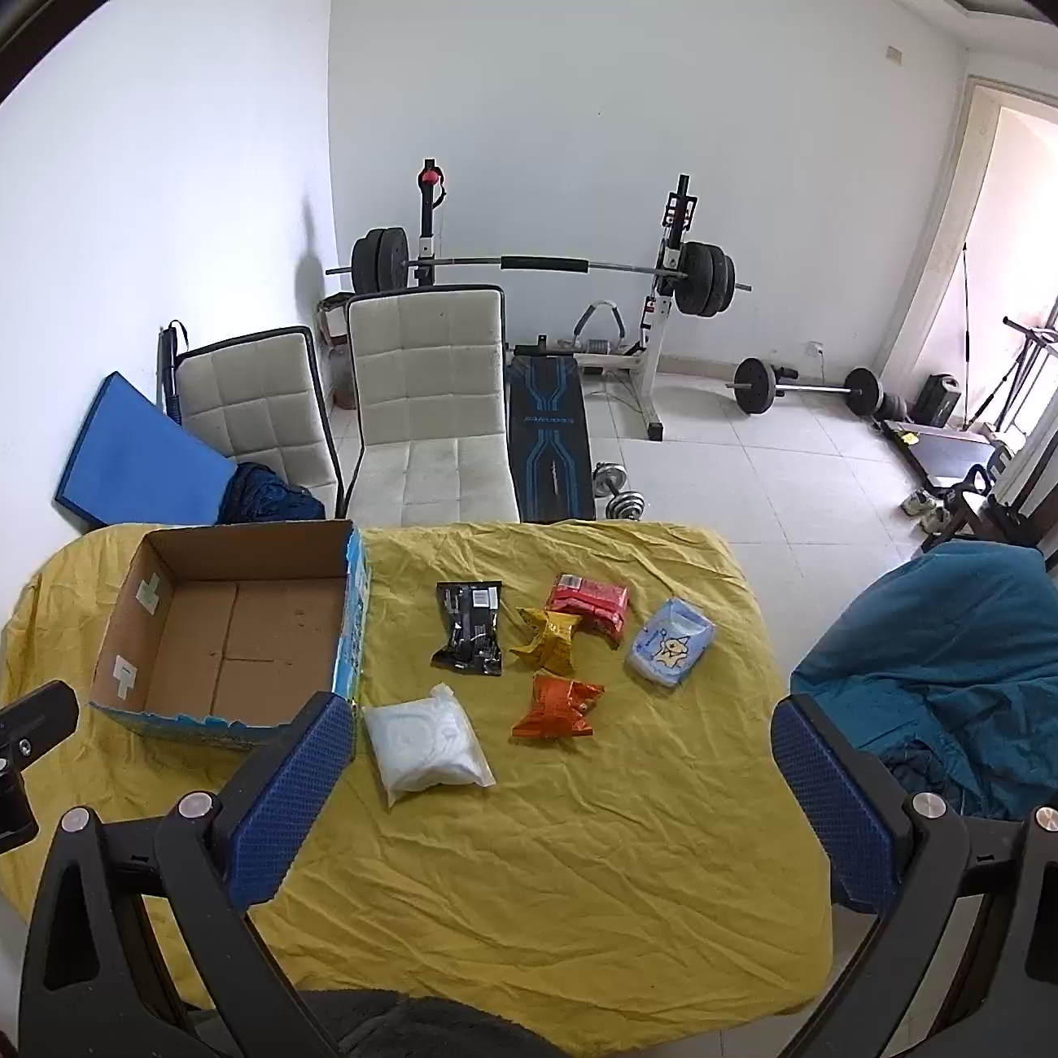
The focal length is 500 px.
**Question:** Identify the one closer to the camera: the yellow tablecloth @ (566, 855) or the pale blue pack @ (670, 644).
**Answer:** the yellow tablecloth

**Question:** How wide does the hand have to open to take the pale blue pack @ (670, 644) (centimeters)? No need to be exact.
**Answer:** roughly 7 centimeters

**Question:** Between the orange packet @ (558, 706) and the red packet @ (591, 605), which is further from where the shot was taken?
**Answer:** the red packet

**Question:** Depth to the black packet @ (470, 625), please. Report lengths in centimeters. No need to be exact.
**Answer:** roughly 59 centimeters

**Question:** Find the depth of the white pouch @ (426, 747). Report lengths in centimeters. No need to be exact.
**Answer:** roughly 45 centimeters

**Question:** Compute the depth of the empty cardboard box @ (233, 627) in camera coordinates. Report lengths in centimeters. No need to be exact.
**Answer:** roughly 55 centimeters

